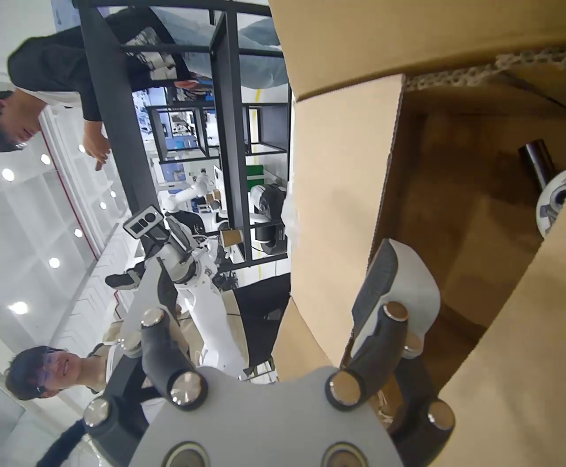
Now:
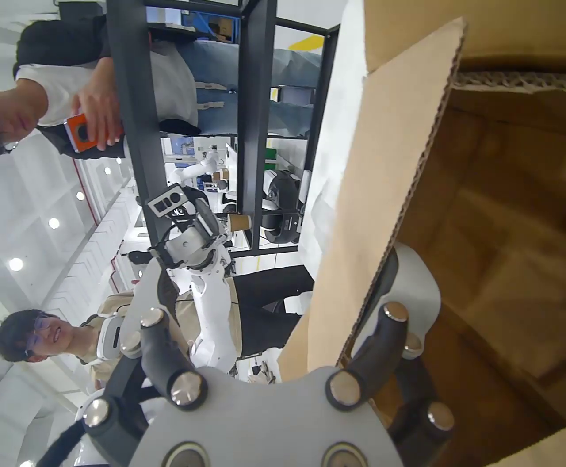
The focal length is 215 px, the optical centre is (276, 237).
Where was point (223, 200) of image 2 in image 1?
[217, 219]
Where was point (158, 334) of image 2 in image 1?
on the gripper
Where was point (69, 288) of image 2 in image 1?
[74, 326]
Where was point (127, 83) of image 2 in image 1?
[113, 123]
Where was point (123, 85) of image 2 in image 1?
[109, 125]
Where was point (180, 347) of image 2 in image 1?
on the gripper
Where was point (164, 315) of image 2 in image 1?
on the gripper
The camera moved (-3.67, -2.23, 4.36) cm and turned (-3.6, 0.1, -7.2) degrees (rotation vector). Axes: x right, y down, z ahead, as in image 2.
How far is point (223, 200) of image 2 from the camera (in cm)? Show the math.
Same point in image 1: (217, 219)
Lens distortion: small
With the camera's turn undone = (217, 219) rotated by (3.6, -0.1, 7.2) degrees = (220, 198)
Shift in x = 220 − 223 = -3 px, too small to triangulate
Depth by eye ≈ 183.7 cm
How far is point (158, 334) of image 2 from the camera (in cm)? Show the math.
Same point in image 1: it moves with the camera, so can't triangulate
Depth by eye ≈ 7.5 cm
